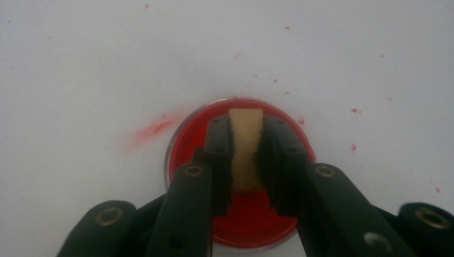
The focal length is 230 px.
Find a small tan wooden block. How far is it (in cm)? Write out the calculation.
Pixel: (246, 118)
Opposite edges: (246, 109), (247, 190)
Span in pixels = sqrt((247 - 246)**2 + (190 - 109)**2) = 81 px
True span ~ 3.5 cm
Depth = focal length * true span / span in pixels = 230 * 3.5 / 81 = 9.9 cm
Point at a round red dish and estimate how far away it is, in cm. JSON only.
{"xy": [251, 227], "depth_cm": 11.2}
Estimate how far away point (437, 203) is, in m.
0.141
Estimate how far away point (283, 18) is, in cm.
17.3
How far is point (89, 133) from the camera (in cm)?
13.0
